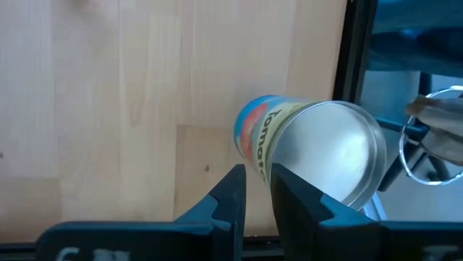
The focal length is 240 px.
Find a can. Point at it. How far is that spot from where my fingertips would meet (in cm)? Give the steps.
Where the fingertips would meet: pixel (255, 173), depth ≈ 11.0 cm
Can: pixel (320, 138), depth ≈ 11.8 cm
Ahead = object depth - fingertip depth = 11.8 - 11.0 = 0.8 cm
Right of the fingertips ≈ 3.4 cm
Down from the fingertips ≈ -1.6 cm
Straight-line distance = √(ahead² + right² + down²) = √(0.8² + 3.4² + (-1.6)²) = 3.8 cm
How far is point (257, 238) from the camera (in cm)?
23.2
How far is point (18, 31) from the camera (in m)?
0.17
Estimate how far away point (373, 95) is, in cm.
64.1
